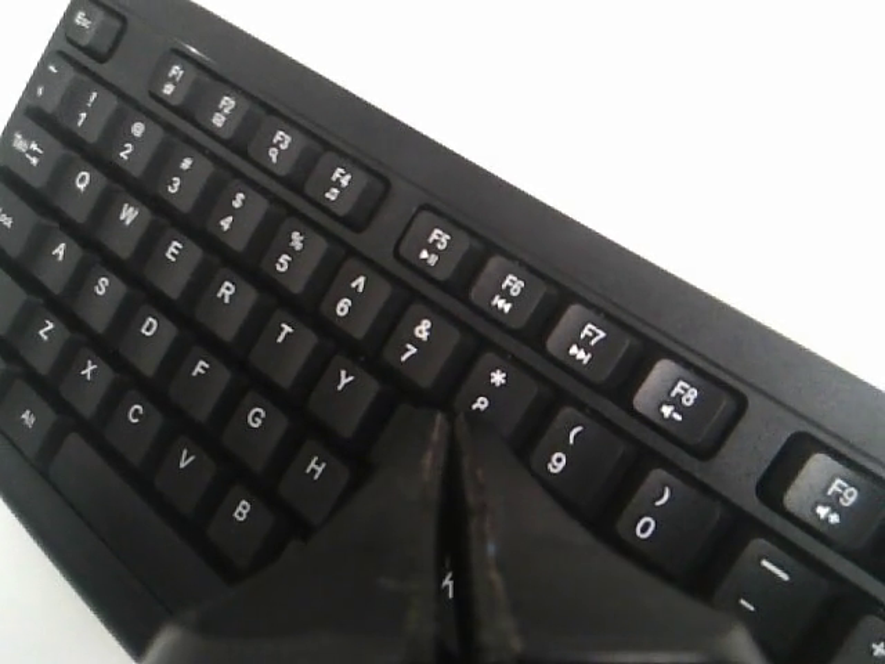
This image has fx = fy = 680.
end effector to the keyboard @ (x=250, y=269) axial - 2.2 in.
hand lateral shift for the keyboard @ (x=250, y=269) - Left 1.8 in.
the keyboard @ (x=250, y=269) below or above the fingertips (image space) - Above.
